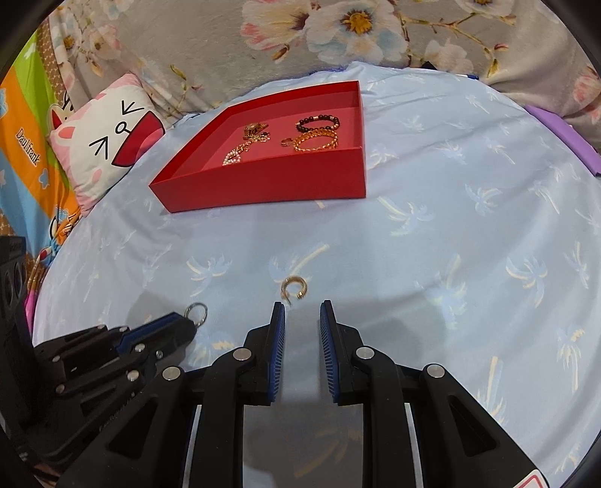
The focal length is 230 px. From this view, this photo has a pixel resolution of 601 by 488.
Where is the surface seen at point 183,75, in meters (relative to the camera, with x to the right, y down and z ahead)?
(-0.329, -0.492, 0.441)

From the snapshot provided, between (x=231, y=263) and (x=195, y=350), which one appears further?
(x=231, y=263)

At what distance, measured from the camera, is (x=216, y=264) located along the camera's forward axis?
0.619 feet

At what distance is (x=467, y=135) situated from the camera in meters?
0.219

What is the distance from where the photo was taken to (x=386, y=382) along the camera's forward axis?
6.4 cm

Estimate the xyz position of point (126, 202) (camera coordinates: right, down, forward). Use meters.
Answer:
(-0.339, -0.098, 0.349)

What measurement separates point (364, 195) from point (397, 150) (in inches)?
3.65

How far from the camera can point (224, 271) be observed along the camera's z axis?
0.182 meters

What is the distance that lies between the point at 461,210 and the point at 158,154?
0.602m

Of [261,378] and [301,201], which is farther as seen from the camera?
[301,201]

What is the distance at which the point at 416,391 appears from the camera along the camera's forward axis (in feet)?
0.213

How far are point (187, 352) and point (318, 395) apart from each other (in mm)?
99

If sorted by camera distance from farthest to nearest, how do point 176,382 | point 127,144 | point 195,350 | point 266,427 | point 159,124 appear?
point 159,124 > point 127,144 > point 195,350 > point 266,427 > point 176,382

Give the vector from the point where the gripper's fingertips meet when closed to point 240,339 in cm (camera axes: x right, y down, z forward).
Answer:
(-4.2, 2.1, 1.3)

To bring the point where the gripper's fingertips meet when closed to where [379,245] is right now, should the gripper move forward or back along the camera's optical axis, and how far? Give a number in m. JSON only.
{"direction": "forward", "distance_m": 0.032}

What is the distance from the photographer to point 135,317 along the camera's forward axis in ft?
0.576

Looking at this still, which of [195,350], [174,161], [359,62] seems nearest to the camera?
[195,350]

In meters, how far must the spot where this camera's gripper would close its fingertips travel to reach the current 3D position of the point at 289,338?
0.020

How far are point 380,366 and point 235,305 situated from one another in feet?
0.380

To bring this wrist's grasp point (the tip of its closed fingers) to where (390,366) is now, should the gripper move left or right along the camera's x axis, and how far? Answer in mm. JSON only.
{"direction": "right", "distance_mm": 31}

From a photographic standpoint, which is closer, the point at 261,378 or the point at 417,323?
the point at 261,378

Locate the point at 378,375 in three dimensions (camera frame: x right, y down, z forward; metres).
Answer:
(0.026, 0.042, 0.068)

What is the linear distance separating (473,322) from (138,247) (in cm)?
34.1

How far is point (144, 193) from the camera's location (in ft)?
1.117

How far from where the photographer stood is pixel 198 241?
213mm

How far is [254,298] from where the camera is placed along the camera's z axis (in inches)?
6.26

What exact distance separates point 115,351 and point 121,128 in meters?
0.628
